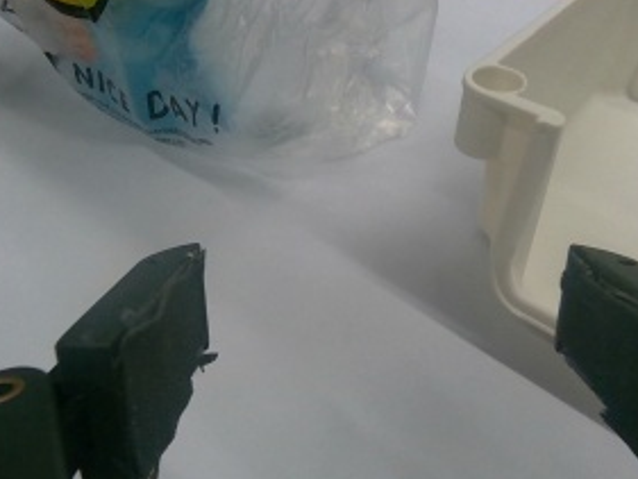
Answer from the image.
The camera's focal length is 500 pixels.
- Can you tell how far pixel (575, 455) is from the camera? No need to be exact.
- 6 inches.
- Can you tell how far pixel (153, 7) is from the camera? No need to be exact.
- 9 inches.
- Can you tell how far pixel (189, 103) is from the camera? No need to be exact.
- 10 inches.
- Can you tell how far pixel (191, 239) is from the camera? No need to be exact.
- 9 inches.
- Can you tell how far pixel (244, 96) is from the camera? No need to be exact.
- 9 inches.
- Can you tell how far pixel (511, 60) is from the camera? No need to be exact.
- 7 inches.
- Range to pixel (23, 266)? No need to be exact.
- 9 inches.
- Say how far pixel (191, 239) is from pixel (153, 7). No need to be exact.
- 4 inches.
